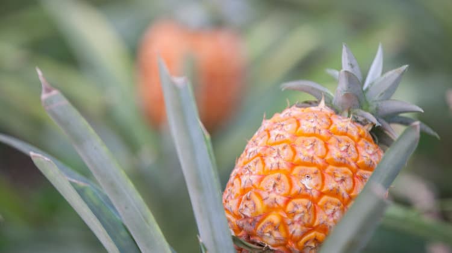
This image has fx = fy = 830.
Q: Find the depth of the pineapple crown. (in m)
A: 0.602
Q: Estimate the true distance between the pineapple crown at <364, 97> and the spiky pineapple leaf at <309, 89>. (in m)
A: 0.042
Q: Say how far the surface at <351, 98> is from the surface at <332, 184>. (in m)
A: 0.069
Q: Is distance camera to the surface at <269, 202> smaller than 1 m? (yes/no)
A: Yes
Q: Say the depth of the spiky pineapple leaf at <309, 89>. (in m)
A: 0.617
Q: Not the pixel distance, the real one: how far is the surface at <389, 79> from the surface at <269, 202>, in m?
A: 0.124
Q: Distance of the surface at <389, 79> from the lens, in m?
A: 0.594
